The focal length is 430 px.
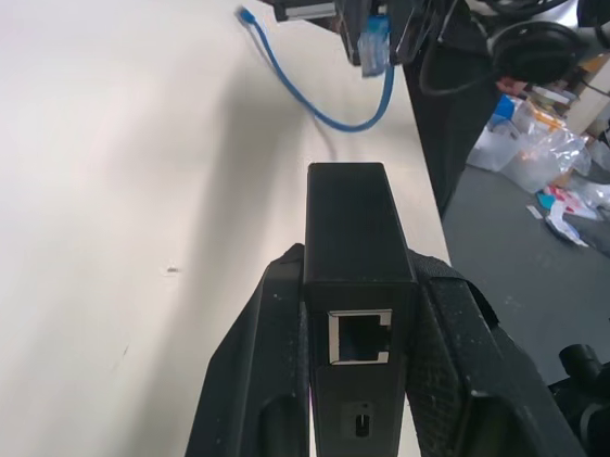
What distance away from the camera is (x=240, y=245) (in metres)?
0.246

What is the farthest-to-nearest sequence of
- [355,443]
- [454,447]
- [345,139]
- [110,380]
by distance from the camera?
[345,139]
[110,380]
[355,443]
[454,447]

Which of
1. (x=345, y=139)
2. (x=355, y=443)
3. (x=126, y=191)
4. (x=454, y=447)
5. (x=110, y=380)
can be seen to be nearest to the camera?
(x=454, y=447)

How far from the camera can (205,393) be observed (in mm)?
63

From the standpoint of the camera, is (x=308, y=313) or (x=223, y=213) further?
(x=223, y=213)

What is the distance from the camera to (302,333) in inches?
2.60

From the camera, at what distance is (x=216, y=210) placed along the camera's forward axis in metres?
0.260

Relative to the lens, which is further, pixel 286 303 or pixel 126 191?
pixel 126 191

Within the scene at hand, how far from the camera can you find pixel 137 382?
0.171m

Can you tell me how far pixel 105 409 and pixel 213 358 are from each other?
0.122 metres

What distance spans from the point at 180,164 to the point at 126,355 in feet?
0.450

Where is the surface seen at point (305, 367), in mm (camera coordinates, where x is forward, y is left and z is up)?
(63, 0, -20)

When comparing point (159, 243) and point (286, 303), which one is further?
point (159, 243)

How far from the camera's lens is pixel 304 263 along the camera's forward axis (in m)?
0.077

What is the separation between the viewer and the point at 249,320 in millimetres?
70

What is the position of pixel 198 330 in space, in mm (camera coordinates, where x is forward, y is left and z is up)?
(197, 49, -47)

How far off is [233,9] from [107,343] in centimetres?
47.4

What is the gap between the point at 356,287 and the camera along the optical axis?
7.2cm

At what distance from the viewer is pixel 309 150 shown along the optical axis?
1.160ft

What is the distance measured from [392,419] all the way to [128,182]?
21.1 cm

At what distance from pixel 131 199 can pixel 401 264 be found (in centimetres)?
20.0

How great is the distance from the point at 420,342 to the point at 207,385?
3.5cm

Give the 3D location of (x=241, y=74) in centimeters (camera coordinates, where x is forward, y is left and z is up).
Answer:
(40.5, 6.0, 14.6)
